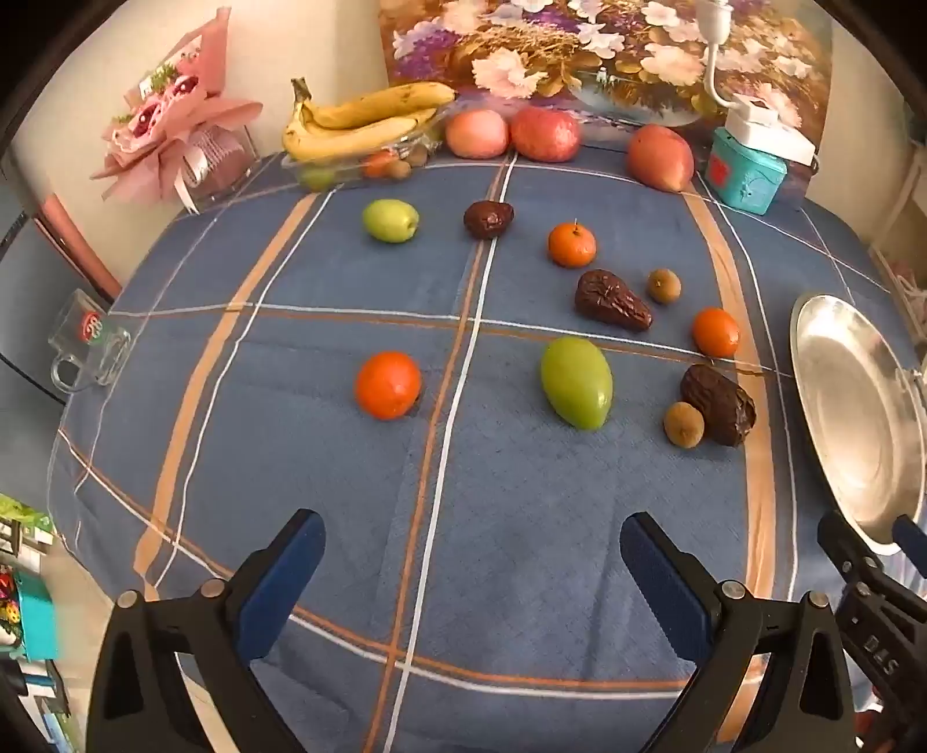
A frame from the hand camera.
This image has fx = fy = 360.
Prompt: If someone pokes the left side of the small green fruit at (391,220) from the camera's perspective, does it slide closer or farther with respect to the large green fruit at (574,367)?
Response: closer

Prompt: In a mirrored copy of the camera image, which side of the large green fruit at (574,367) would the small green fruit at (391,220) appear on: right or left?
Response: right

